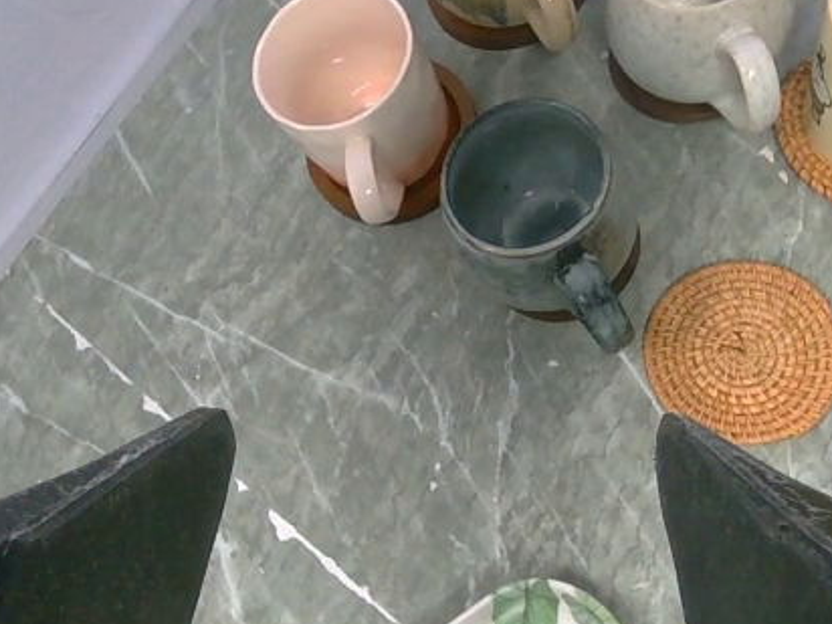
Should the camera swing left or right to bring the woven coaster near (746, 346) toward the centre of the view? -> Right.
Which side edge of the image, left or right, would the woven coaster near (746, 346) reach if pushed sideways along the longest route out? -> Left.
